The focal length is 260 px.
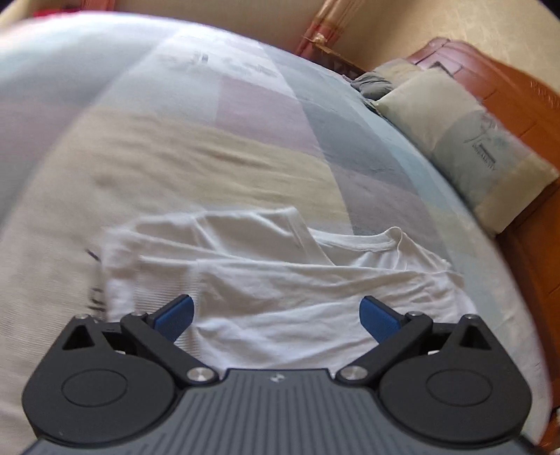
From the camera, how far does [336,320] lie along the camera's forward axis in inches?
7.93

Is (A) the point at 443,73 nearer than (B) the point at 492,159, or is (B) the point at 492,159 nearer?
(B) the point at 492,159

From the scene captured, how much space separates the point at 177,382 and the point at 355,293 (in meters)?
0.197

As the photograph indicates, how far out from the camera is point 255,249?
21.3 cm

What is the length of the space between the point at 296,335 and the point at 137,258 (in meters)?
0.123

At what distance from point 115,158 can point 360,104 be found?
86.3 centimetres

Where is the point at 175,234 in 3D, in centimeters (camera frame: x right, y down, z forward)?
(-7.4, -0.1, 18.1)

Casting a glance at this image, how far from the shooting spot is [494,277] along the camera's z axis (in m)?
0.468

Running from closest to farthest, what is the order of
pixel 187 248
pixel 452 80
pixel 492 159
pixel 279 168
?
1. pixel 187 248
2. pixel 279 168
3. pixel 492 159
4. pixel 452 80

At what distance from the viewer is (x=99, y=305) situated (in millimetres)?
131

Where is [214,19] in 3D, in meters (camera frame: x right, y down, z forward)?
(-0.492, -1.690, 1.465)

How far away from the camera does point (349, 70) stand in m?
1.379

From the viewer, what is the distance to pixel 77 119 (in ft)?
0.680

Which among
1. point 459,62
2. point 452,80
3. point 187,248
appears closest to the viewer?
point 187,248

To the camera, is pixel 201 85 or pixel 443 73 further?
pixel 443 73

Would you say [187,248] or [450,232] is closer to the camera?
[187,248]

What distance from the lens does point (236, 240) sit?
0.209 meters

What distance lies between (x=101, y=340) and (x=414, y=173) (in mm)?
661

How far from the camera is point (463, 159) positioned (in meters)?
0.624

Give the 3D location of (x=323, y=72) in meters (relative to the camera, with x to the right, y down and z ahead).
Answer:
(0.213, -0.738, 1.006)

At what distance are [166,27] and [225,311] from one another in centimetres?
92.2

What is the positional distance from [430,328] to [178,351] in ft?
0.294

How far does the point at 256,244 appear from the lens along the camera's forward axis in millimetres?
216
